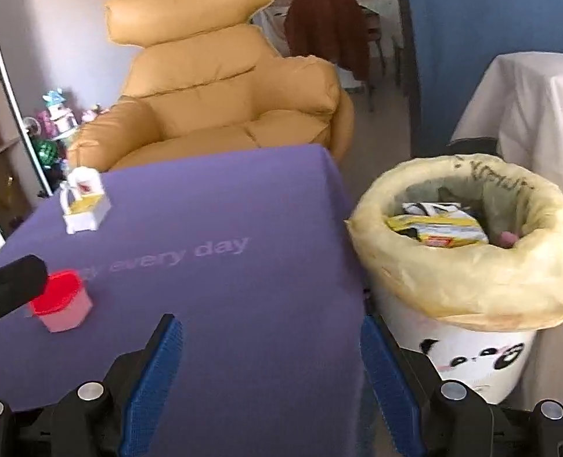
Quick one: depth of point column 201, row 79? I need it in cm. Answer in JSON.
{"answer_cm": 115.6}
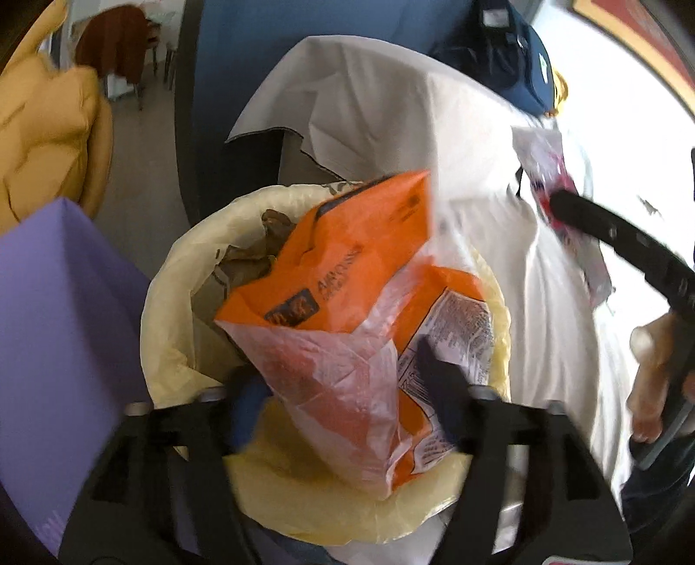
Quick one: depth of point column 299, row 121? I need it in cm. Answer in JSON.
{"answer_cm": 35.3}
